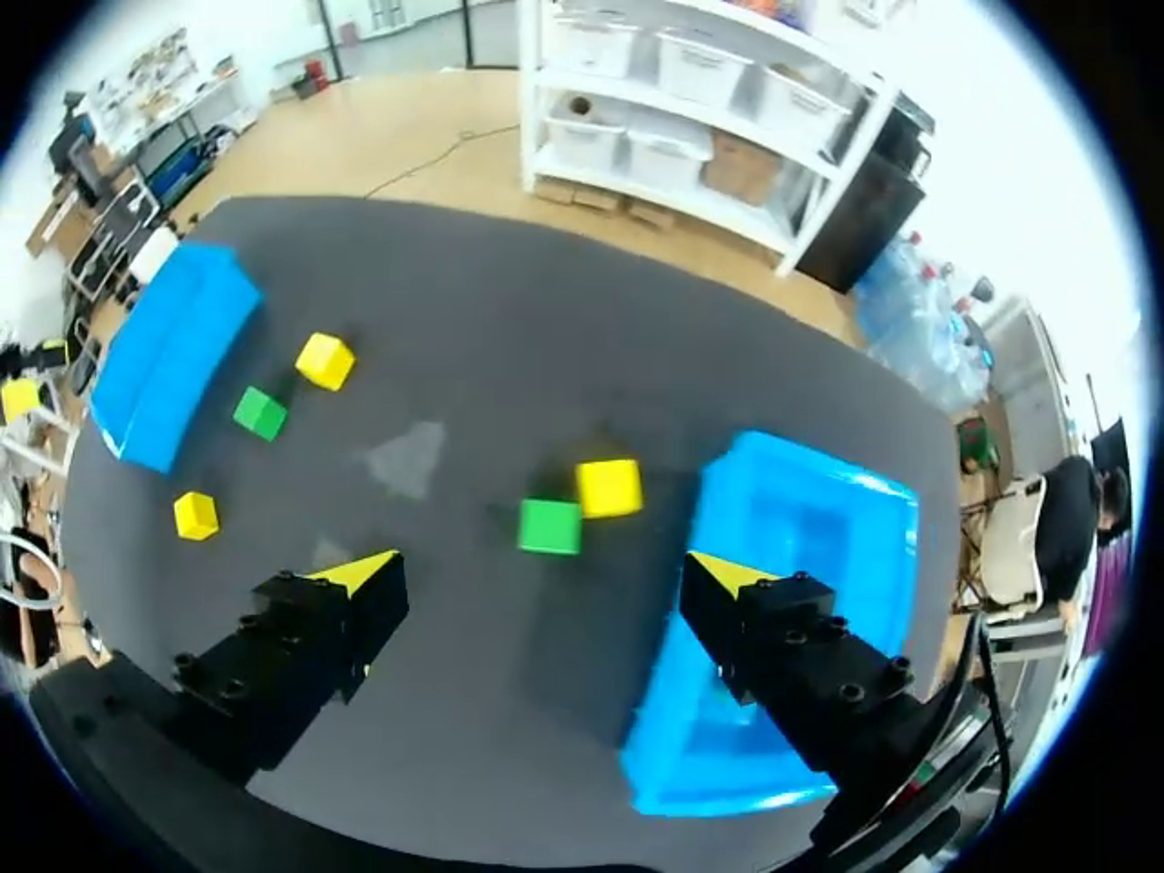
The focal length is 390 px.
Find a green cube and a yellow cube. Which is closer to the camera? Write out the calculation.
Green cube: pixel (551, 522), depth ~ 21.4 cm
Yellow cube: pixel (324, 362), depth ~ 24.7 cm
Comparison: 21.4 < 24.7
Closer: green cube
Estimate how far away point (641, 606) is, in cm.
22.4
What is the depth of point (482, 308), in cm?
30.1
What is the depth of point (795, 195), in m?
1.206
